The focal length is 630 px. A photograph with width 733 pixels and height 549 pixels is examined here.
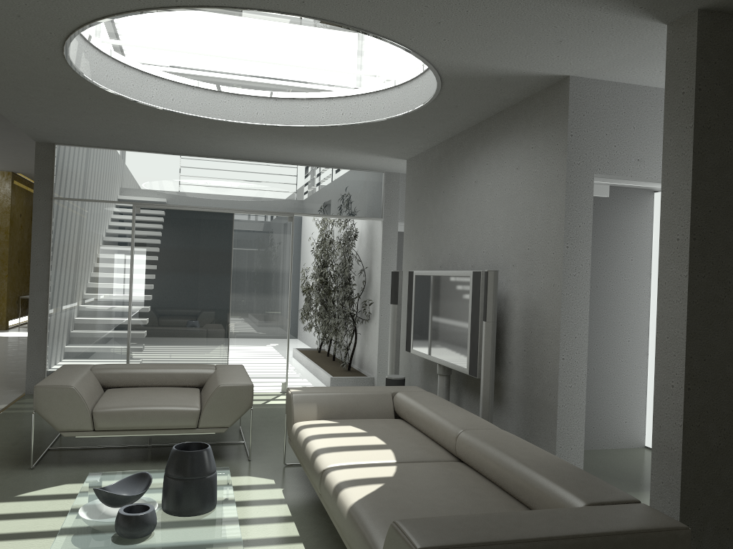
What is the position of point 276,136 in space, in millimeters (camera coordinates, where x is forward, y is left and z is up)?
(6070, 859, 1318)

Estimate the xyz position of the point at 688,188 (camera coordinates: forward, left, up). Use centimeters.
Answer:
(297, -151, 40)

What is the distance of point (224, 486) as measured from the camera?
11.5 feet

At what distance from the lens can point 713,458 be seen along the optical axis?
2.99 meters

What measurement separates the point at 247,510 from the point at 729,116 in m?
3.29

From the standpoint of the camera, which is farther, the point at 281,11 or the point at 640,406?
the point at 640,406

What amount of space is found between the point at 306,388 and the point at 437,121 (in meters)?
2.43

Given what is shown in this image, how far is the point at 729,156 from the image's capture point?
3011 mm

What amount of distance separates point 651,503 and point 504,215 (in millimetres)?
2278

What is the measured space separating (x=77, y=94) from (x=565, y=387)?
4.13 meters

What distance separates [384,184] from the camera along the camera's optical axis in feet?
25.6

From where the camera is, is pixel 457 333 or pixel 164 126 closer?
pixel 457 333

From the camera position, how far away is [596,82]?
4.02 metres

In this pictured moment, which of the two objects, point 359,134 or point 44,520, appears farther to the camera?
point 359,134

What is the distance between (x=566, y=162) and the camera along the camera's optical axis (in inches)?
156

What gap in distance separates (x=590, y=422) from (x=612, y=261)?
1082mm

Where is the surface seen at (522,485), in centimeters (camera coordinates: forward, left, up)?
(274, -68, -91)

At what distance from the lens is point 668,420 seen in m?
3.04

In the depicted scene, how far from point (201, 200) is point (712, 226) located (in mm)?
5545

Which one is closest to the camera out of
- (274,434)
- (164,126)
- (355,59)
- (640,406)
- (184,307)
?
(640,406)

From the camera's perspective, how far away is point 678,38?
3.07 meters

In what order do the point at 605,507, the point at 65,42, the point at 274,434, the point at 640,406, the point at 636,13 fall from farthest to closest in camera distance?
1. the point at 274,434
2. the point at 640,406
3. the point at 65,42
4. the point at 636,13
5. the point at 605,507

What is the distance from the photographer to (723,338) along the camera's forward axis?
3007mm
